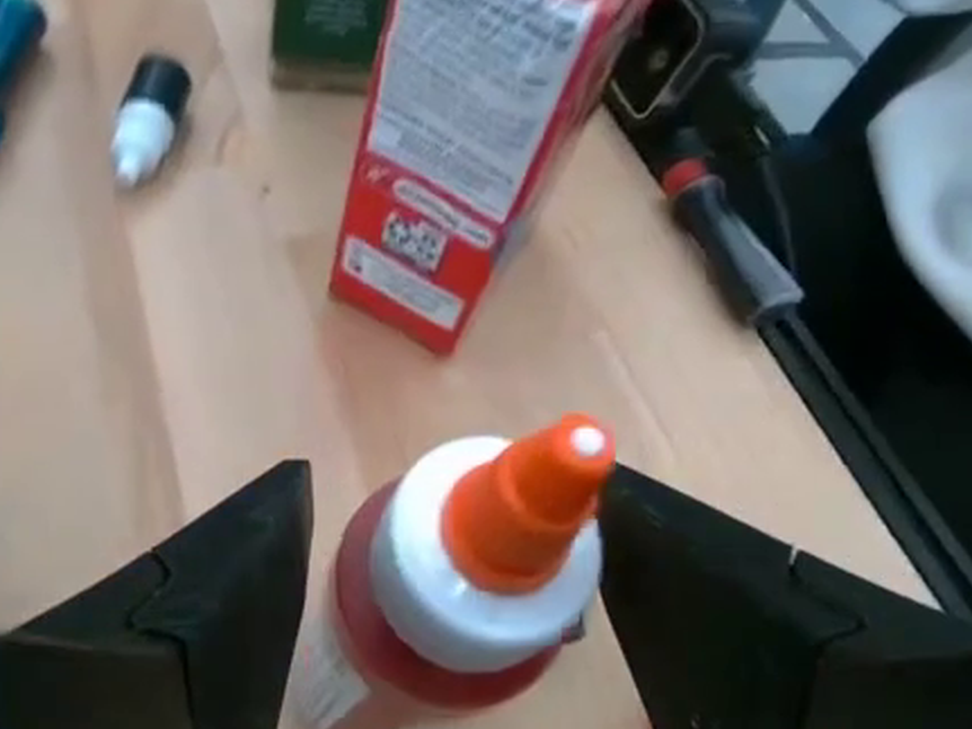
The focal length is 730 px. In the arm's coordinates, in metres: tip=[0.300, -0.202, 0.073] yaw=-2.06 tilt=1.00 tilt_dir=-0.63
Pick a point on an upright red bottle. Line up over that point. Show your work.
Upright red bottle: at (445, 569)
Spot straight below the gripper: (454, 499)
Offset right in the picture ≈ -0.006 m
Offset up in the picture ≈ -0.017 m
Picture right, in the arm's axes = (cos(yaw), sin(yaw)) = (cos(-2.06), sin(-2.06)) = (-0.470, -0.883)
Picture up, in the arm's axes = (-sin(yaw), cos(yaw)) = (0.883, -0.470)
Move = offset right × picture right + offset up × picture up = -0.006 × (-0.470, -0.883) + (-0.017) × (0.883, -0.470) = (-0.012, 0.013) m
Target = tip + move = (0.300, -0.202) + (-0.012, 0.013) = (0.288, -0.189) m
Distance to move = √((-0.012)² + 0.013²) = 0.018 m
Already lined up (within 0.02 m)? 0.018 < 0.02, so yes
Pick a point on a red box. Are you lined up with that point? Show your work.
Red box: at (483, 125)
Spot straight below the gripper: (454, 499)
Offset right in the picture ≈ 0.008 m
Offset up in the picture ≈ 0.079 m
Picture right, in the arm's axes = (cos(yaw), sin(yaw)) = (cos(-2.06), sin(-2.06)) = (-0.470, -0.883)
Picture up, in the arm's axes = (-sin(yaw), cos(yaw)) = (0.883, -0.470)
Move = offset right × picture right + offset up × picture up = 0.008 × (-0.470, -0.883) + 0.079 × (0.883, -0.470) = (0.066, -0.044) m
Target = tip + move = (0.300, -0.202) + (0.066, -0.044) = (0.366, -0.246) m
Distance to move = √(0.066² + (-0.044)²) = 0.079 m
Lined up (within 0.02 m)? 0.079 ≥ 0.02, so no
